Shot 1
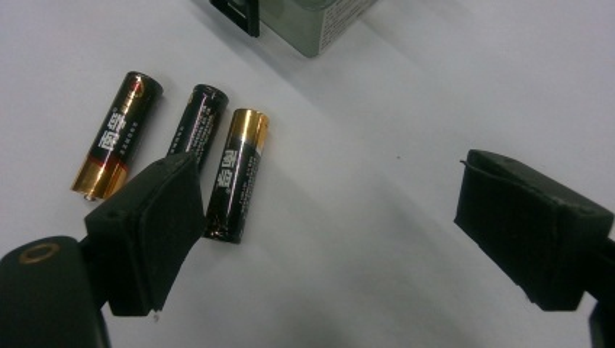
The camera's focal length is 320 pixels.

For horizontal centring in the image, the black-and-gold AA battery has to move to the right.
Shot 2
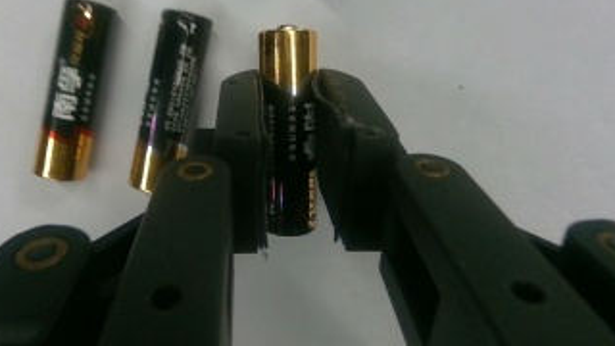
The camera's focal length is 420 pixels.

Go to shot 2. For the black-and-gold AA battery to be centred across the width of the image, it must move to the right.
